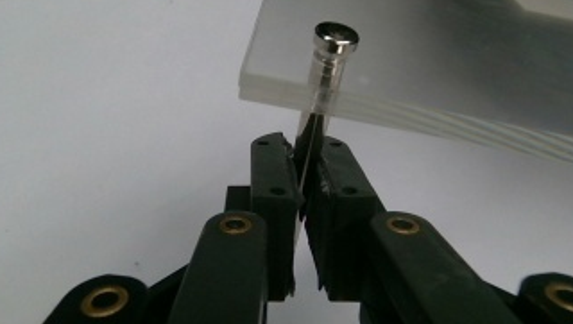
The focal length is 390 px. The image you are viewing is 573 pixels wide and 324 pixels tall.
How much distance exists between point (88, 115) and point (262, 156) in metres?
0.090

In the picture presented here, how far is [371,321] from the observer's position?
0.076 m

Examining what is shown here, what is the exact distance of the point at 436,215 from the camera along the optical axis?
0.492 feet

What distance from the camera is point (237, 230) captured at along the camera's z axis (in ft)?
0.237

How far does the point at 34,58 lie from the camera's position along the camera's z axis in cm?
16.2

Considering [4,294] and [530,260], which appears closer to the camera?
[4,294]

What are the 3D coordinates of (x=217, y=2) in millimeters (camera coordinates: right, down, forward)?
(-36, -82, 199)

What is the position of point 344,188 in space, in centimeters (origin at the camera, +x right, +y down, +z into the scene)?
(1.2, 0.6, 8.4)

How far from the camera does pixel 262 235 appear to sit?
0.233ft

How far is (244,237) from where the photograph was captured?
7.0cm

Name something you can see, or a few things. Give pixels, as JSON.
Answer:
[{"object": "acrylic plate", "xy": [464, 51]}]

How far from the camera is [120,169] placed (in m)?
0.140

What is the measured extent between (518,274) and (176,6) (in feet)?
0.622

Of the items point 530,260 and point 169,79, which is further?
point 169,79

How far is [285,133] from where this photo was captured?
160mm

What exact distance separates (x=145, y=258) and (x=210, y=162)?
43 mm

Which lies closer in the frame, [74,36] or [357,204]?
[357,204]
